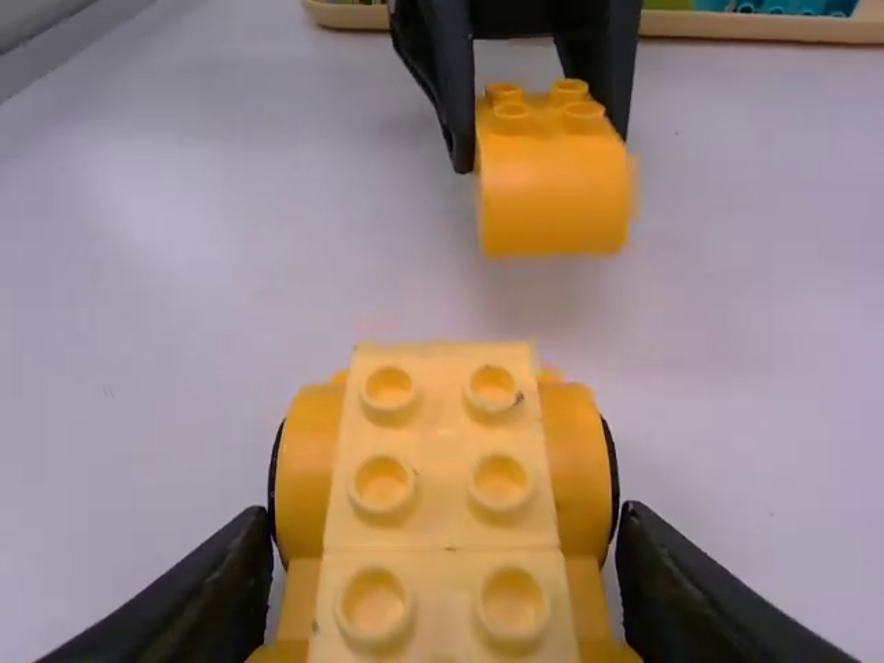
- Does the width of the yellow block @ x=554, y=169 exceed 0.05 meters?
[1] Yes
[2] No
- [2] No
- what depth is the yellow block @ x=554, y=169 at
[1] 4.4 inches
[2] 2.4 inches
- [1] 4.4 inches
